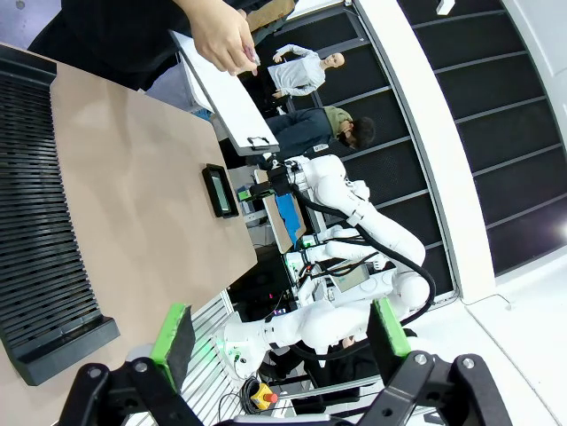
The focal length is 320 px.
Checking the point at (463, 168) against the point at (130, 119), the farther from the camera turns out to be the point at (463, 168).
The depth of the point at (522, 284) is 3.94 metres.
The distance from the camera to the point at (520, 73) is 3.81 metres.
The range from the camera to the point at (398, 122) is 4.59 metres.
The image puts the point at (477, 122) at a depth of 4.15 metres.
